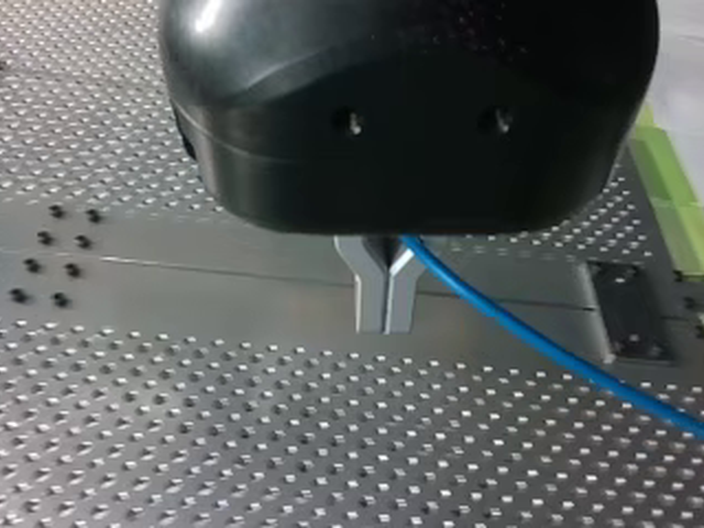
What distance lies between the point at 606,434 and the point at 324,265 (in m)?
0.245

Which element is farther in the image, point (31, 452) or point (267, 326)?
point (267, 326)

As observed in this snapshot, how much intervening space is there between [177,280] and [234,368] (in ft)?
0.308

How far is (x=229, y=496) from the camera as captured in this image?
410mm

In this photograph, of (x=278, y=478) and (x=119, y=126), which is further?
(x=119, y=126)

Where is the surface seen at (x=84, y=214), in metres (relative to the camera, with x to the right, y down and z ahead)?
(-0.222, -0.041, 0.553)

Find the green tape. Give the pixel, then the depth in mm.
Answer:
[678,221], 638 mm

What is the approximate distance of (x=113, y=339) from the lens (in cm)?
47.5

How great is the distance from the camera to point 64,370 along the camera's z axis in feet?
1.488

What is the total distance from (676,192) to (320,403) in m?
0.430

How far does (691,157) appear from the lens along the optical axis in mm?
712

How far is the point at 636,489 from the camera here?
1.465 ft

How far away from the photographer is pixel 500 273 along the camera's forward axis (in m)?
0.565

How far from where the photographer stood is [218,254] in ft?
1.780

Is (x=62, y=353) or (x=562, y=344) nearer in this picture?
(x=62, y=353)

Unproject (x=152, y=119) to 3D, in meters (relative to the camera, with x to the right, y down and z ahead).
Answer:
(-0.192, -0.139, 0.647)

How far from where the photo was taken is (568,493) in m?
0.438

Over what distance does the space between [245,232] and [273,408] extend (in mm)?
168
